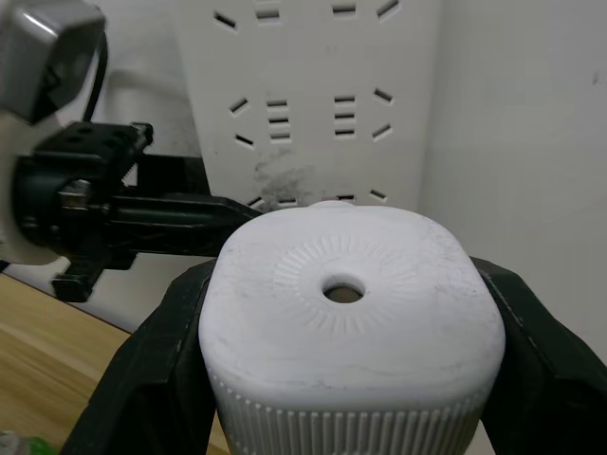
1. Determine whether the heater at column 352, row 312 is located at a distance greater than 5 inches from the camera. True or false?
False
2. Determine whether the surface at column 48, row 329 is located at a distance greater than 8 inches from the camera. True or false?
True
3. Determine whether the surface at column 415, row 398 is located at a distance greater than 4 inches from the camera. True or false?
False
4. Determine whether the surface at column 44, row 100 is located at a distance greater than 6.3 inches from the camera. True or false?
False
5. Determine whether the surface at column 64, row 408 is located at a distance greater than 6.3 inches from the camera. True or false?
True
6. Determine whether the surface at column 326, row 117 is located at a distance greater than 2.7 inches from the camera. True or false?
True
